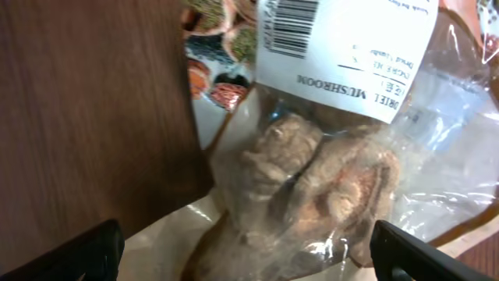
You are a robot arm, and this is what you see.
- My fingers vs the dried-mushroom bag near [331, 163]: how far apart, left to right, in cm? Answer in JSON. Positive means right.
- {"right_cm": 2.8}
